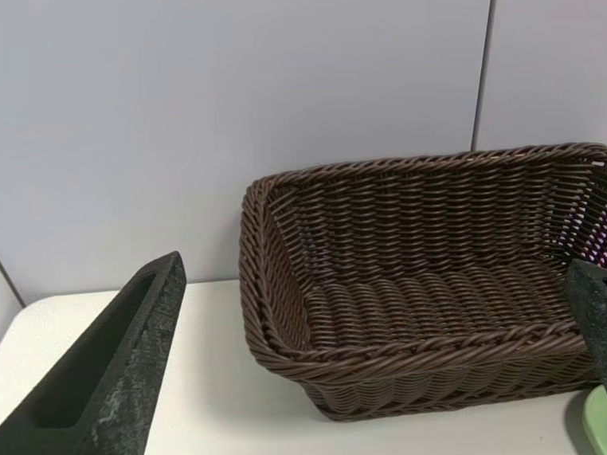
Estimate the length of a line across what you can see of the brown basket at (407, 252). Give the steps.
Real span ≈ 18.9 cm
Opposite edges: (489, 151), (515, 398)
Span in pixels = sqrt((515 - 489)^2 + (398 - 151)^2) = 248 px
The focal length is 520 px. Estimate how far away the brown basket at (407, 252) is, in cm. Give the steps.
Distance from the camera = focal length * real span / span in pixels = 520 * 18.9 / 248 = 39.6 cm
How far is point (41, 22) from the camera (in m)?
0.328
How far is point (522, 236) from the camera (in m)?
0.442
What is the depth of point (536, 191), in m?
0.420
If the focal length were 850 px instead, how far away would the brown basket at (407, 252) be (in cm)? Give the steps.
Distance from the camera = focal length * real span / span in pixels = 850 * 18.9 / 248 = 64.8 cm
